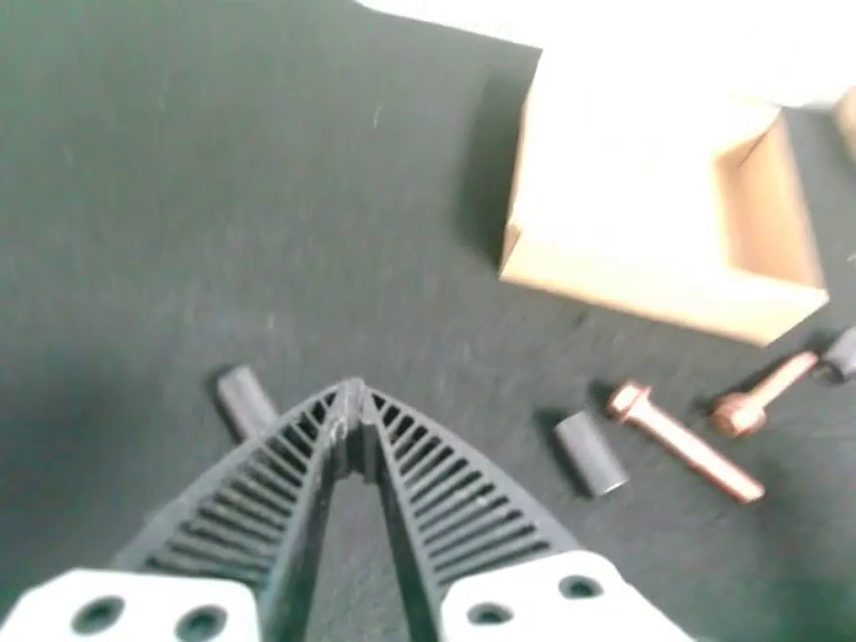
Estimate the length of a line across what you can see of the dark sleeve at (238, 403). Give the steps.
Actual size ≈ 1.9 cm
Edge pixels: (223, 411), (263, 391)
Size in the image = √((263 - 223)² + (411 - 391)²) = 45 px
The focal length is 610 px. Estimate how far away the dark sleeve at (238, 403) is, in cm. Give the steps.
Depth = focal length · actual size / size in the image = 610 · 1.9 / 45 = 25.8 cm
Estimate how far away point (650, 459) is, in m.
0.287
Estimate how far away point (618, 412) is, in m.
0.292
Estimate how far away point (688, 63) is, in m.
0.429
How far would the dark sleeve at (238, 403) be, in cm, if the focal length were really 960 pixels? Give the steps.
Depth = focal length · actual size / size in the image = 960 · 1.9 / 45 = 40.5 cm
